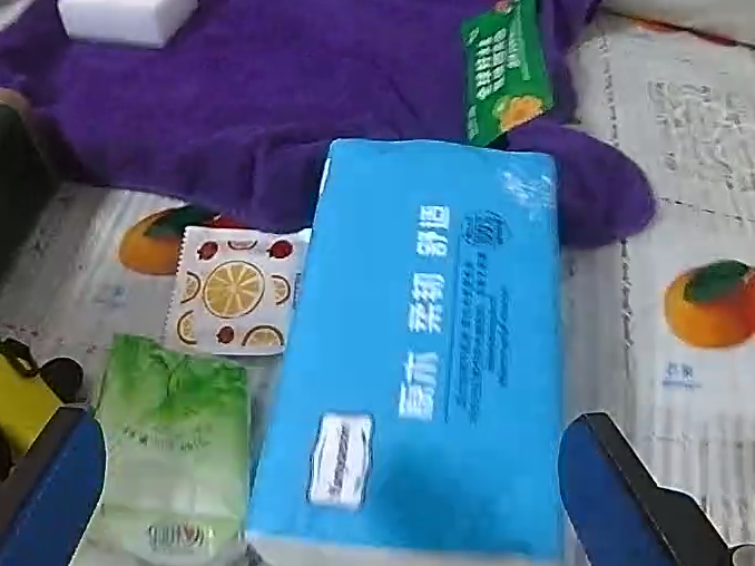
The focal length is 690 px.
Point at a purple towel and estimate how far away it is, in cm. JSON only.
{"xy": [297, 59], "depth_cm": 38.8}
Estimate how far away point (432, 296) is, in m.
0.21
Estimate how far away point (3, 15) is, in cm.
48.5
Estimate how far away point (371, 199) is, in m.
0.24
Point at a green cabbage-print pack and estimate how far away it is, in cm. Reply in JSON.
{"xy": [175, 449], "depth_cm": 21.7}
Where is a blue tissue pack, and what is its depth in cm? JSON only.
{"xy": [420, 360], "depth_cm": 19.7}
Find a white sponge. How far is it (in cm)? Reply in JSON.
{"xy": [127, 3], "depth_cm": 40.2}
